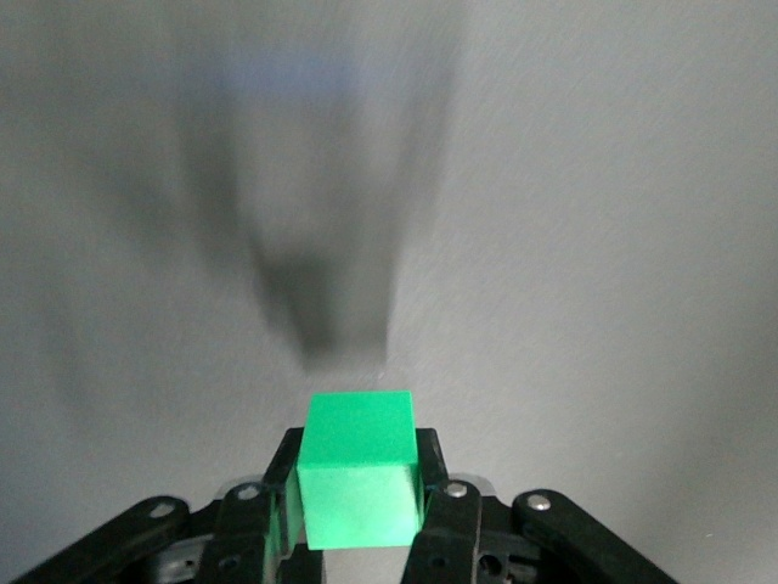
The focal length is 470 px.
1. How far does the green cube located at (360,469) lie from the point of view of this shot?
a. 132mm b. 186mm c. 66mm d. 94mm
a. 132mm
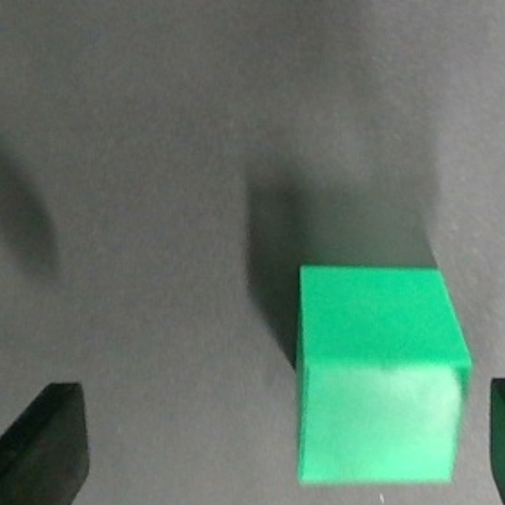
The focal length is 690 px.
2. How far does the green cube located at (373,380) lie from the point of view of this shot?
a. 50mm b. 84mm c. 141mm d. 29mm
c. 141mm
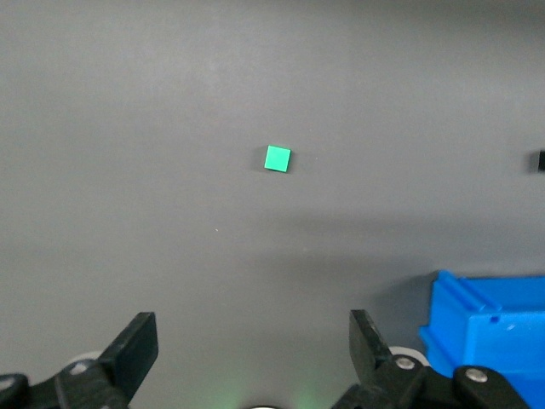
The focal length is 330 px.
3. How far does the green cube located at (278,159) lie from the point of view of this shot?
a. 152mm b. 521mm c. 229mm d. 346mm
b. 521mm
